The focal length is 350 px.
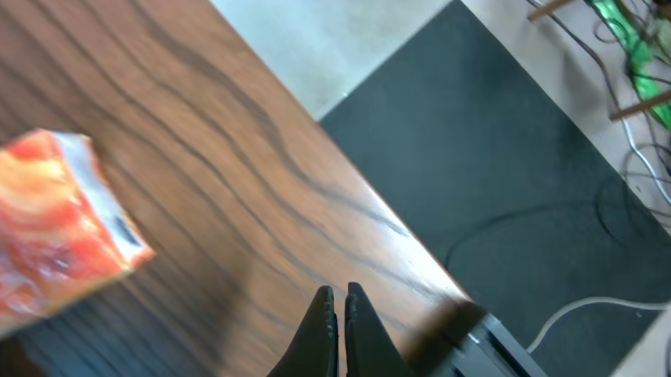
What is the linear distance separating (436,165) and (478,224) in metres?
0.215

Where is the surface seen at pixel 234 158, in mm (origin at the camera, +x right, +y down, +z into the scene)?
(-42, -12, 147)

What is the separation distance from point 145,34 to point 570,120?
4.125 ft

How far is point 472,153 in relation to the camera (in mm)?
1031

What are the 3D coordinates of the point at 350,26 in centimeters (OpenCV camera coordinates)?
(4.3, -46.0, 99.4)

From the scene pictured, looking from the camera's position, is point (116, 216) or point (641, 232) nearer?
point (116, 216)

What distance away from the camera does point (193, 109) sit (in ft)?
0.475

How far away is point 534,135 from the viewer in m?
1.067

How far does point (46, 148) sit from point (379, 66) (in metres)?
0.977

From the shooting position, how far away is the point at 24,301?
0.107m

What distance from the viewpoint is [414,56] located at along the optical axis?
40.07 inches

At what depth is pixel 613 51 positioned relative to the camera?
1133 mm

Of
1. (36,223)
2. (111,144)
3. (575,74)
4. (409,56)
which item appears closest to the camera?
(36,223)

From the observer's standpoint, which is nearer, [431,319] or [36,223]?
[36,223]

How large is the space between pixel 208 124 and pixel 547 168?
45.69 inches

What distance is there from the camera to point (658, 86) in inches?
45.01

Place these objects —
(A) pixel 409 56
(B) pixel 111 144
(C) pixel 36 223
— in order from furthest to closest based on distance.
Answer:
1. (A) pixel 409 56
2. (B) pixel 111 144
3. (C) pixel 36 223

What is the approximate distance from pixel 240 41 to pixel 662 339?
152.9 cm

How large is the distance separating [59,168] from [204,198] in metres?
0.049

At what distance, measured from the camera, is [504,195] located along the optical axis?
1042mm

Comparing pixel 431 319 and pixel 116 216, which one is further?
pixel 431 319

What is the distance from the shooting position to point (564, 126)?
108.7 centimetres

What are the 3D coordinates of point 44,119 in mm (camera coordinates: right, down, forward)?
(-114, -27, 136)
